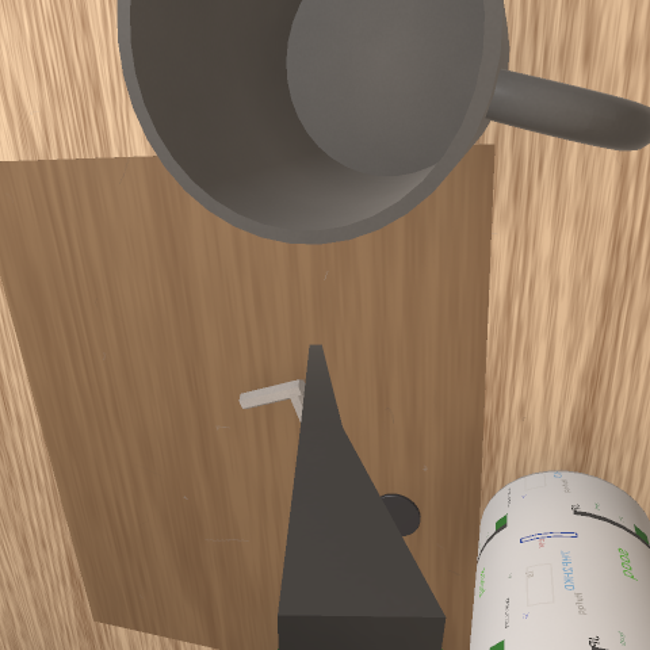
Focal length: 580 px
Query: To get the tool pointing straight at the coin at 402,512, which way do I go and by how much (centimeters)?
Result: right: 6.8, down: 12.5
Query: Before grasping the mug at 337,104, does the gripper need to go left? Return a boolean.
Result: false
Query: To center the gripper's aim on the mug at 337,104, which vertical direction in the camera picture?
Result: up
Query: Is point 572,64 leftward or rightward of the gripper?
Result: right
